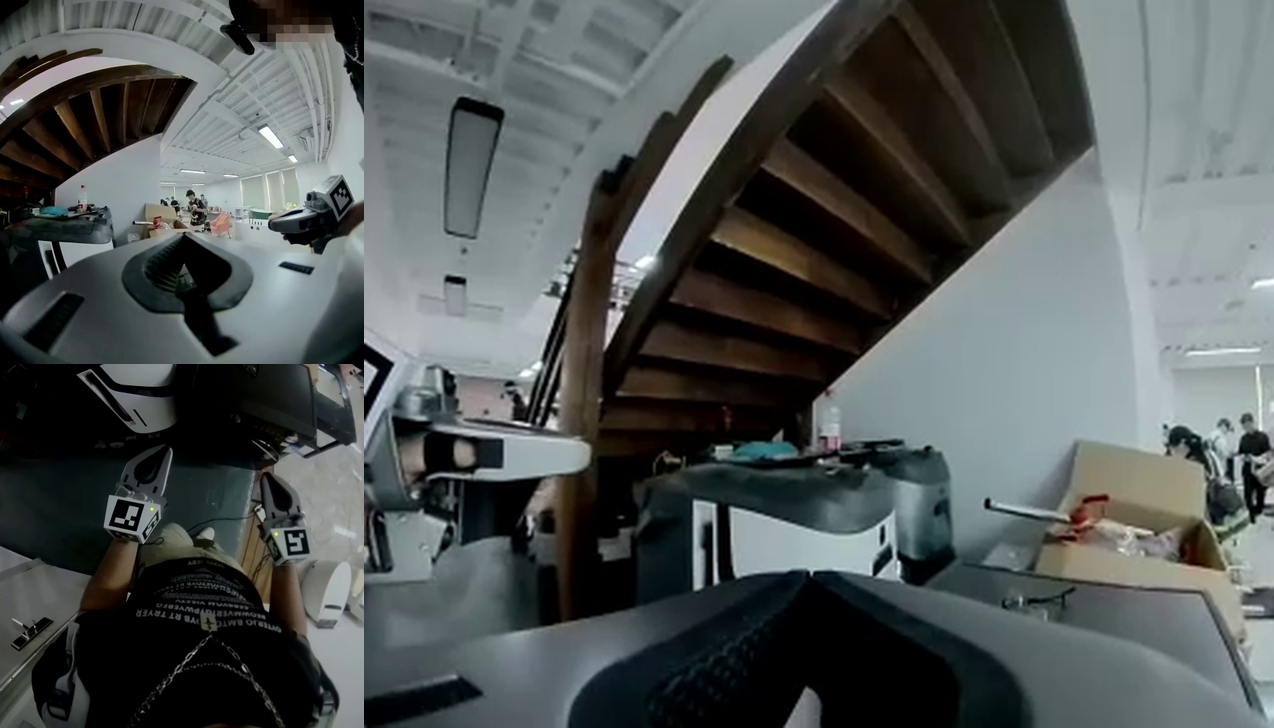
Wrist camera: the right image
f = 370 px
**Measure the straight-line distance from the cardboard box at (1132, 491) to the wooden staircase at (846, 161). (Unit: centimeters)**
Approximately 169.3 centimeters

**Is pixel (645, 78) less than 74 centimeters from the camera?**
Nope

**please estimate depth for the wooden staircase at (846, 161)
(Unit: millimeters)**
Approximately 1229 millimeters

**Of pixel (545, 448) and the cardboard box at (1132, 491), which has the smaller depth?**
Pixel (545, 448)

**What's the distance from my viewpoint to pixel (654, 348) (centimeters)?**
Approximately 142.5 centimeters

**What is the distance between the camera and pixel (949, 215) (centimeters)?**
Approximately 155.0 centimeters

